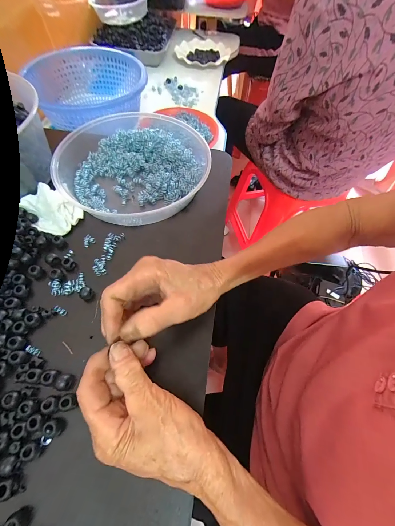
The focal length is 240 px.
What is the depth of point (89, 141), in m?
0.348
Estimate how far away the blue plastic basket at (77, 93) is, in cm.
58.0
